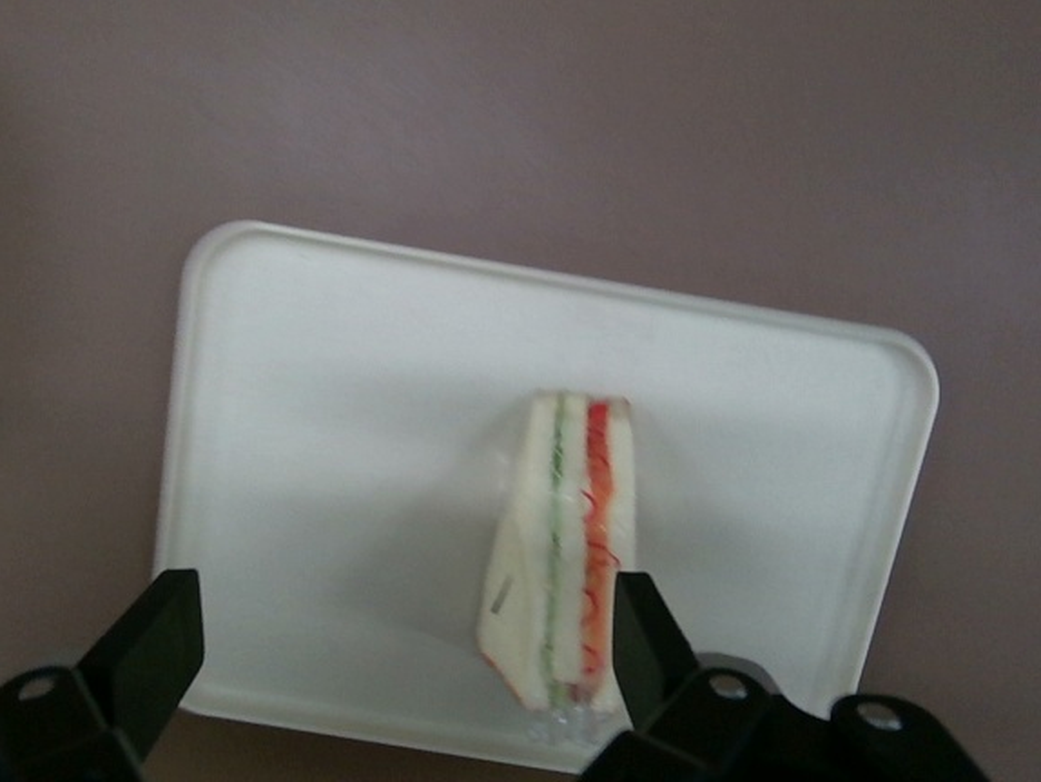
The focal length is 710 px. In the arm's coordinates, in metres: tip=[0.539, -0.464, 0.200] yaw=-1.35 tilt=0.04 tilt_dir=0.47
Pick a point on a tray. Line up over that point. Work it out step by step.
Tray: at (358, 378)
Going straight down, the gripper lands at: (443, 408)
Gap right in the picture ~ -0.042 m
Gap up in the picture ~ 0.017 m
Picture right, in the arm's axes = (cos(yaw), sin(yaw)) = (cos(-1.35), sin(-1.35)) = (0.219, -0.976)
Picture up, in the arm's axes = (-sin(yaw), cos(yaw)) = (0.976, 0.219)
Move = gap right * picture right + gap up * picture up = -0.042 * (0.219, -0.976) + 0.017 * (0.976, 0.219) = (0.007, 0.045) m
New position = tip + move = (0.539, -0.464) + (0.007, 0.045) = (0.546, -0.419) m
Length of the move = sqrt(0.007**2 + 0.045**2) = 0.046 m
Lined up before moving (within 0.02 m)? 0.046 >= 0.02, so no
